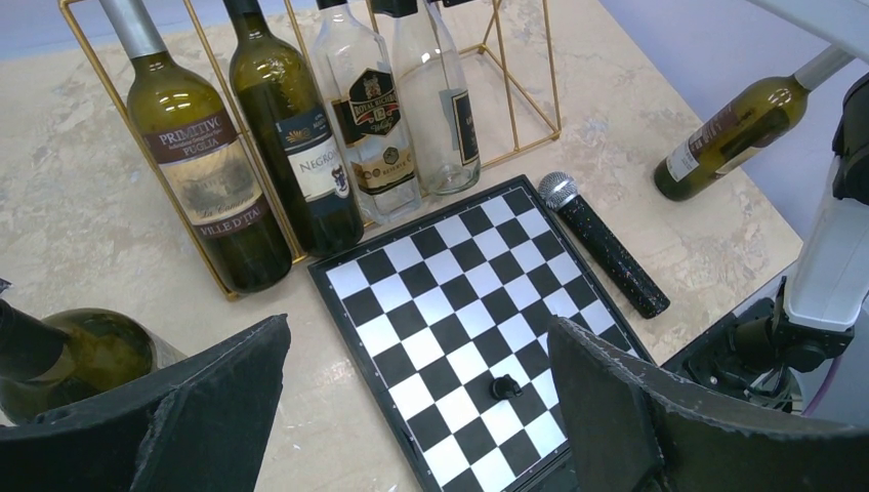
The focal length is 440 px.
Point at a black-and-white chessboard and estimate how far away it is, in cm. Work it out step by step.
Location: (445, 294)
Edge pixels: (425, 217), (558, 463)
Apparent size = √((558 - 425)² + (463 - 217)²) = 280 px
Real size ≈ 31.1 cm
Depth = focal length · real size / apparent size = 440 · 31.1 / 280 = 48.9 cm
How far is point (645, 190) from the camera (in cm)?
67.8
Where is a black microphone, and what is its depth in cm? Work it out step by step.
Location: (560, 194)
Edge pixels: (546, 175), (657, 315)
Apparent size = √((657 - 546)² + (315 - 175)²) = 179 px
Real size ≈ 23.0 cm
Depth = focal length · real size / apparent size = 440 · 23.0 / 179 = 56.5 cm
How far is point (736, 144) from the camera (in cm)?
56.4
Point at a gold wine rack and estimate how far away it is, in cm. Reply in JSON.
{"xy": [478, 48], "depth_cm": 71.7}
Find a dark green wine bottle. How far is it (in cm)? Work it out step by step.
Location: (270, 72)
Edge pixels: (254, 137), (323, 108)
Apparent size = √((323 - 254)² + (137 - 108)²) = 75 px
Real size ≈ 6.9 cm
Depth = focal length · real size / apparent size = 440 · 6.9 / 75 = 40.5 cm
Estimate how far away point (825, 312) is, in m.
0.443
